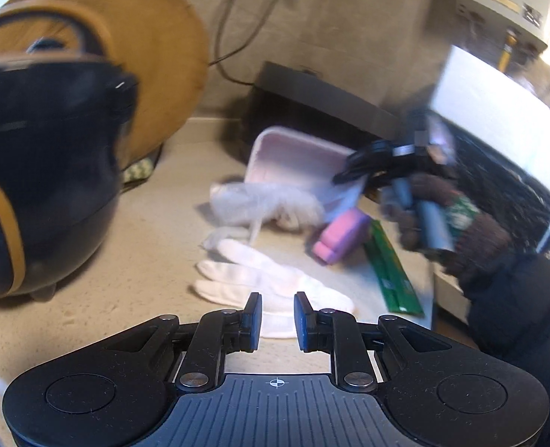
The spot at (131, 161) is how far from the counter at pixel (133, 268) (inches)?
~7.3 inches
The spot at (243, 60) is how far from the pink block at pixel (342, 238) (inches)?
~20.8 inches
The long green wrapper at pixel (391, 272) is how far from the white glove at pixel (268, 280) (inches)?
~8.7 inches
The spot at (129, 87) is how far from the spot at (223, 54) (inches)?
~19.0 inches
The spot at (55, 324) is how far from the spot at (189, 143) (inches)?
~20.0 inches
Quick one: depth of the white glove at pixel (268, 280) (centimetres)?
~27.9 centimetres
